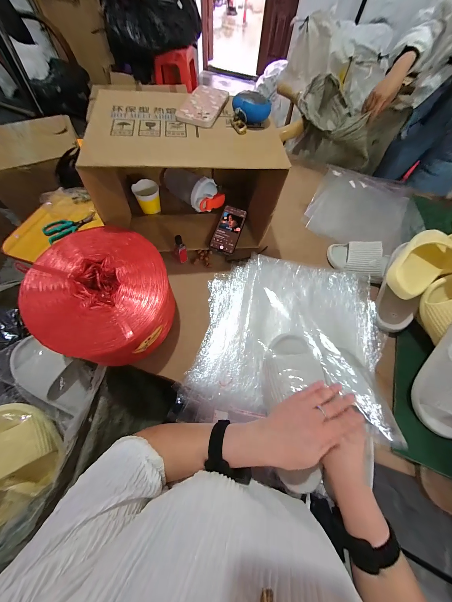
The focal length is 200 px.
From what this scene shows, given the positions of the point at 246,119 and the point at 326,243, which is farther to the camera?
the point at 326,243

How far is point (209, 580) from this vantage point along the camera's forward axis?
16.4 cm

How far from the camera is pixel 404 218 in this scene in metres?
0.720

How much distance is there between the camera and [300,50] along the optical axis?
67.62 inches

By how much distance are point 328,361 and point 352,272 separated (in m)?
0.314

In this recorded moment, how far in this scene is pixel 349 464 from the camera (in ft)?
1.007

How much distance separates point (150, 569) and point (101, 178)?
1.807 ft

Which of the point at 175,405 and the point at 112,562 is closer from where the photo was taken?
the point at 112,562

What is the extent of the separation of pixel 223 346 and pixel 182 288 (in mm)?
201

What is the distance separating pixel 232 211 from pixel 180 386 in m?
0.516

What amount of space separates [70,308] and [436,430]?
766 millimetres

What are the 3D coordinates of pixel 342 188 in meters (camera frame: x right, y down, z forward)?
(0.436, -0.422, 0.766)

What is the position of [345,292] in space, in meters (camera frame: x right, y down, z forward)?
(0.313, -0.022, 0.534)

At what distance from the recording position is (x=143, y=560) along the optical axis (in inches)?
6.66

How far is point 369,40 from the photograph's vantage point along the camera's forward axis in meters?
1.651

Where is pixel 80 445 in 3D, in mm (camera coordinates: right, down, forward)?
(-296, 294, 413)

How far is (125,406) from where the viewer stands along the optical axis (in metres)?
0.489

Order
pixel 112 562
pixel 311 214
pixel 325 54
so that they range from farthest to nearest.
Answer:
pixel 325 54 → pixel 311 214 → pixel 112 562

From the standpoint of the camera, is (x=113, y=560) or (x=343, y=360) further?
(x=343, y=360)

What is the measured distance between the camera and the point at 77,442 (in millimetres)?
409

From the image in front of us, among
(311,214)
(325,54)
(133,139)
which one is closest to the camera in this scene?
(133,139)

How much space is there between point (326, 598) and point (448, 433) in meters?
0.429

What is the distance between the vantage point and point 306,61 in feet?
5.750
